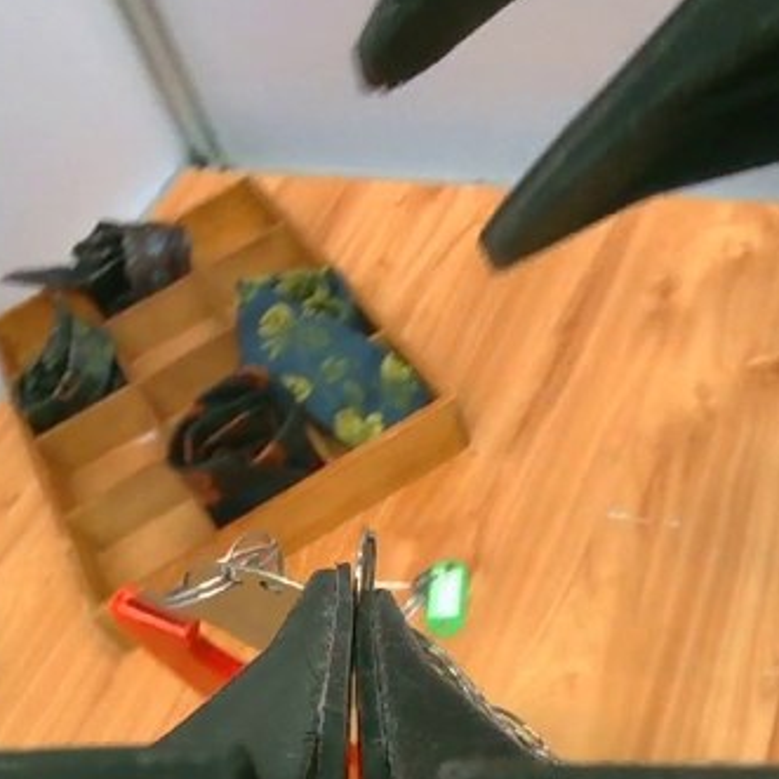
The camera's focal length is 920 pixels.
Is the tool tip left of the small green tag at (450, 573)? (yes/no)
Yes.
Advance the TCP 430 mm along its approach direction: would it remain short of the small green tag at (450, 573)? (yes/no)
No.
